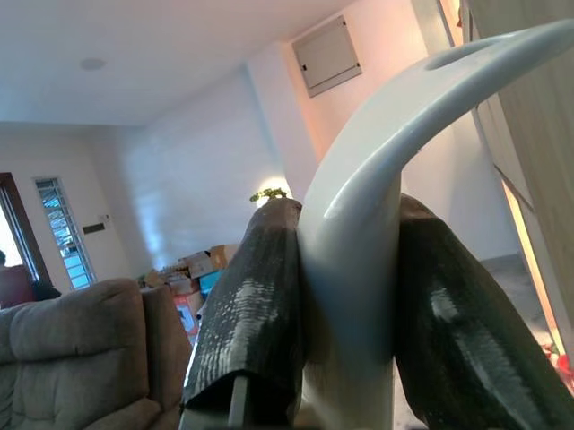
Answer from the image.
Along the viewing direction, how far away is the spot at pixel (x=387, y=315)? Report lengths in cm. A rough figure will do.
7 cm

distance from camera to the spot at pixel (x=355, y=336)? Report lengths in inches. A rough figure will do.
3 in

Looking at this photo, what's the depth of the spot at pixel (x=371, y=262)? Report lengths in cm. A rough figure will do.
6 cm

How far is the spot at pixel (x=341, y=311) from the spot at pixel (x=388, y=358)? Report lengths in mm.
16 mm

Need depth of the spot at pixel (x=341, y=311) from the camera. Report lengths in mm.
68 mm

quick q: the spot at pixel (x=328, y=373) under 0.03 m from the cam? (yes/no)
no

